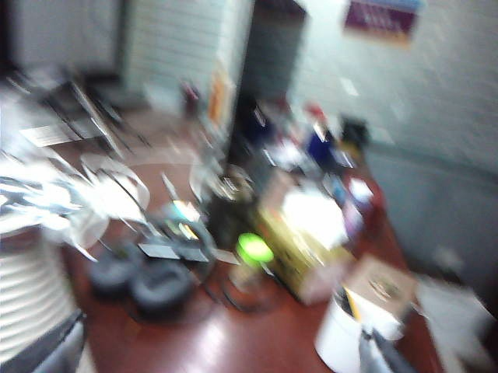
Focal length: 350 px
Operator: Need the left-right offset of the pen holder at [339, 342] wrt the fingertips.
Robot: right 0.118m
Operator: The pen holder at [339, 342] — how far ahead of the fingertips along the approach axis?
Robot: roughly 0.249m
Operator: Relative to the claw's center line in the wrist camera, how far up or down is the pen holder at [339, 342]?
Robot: down 0.330m
